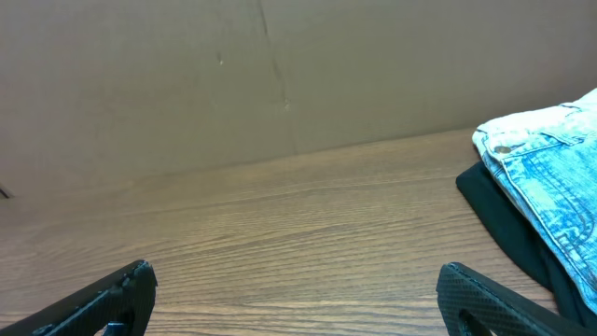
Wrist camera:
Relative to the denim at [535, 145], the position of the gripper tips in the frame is lower.
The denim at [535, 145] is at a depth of 0.342 metres.
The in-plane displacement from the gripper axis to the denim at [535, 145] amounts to 0.273 metres right and 0.049 metres down.
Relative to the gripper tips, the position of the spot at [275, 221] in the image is higher.
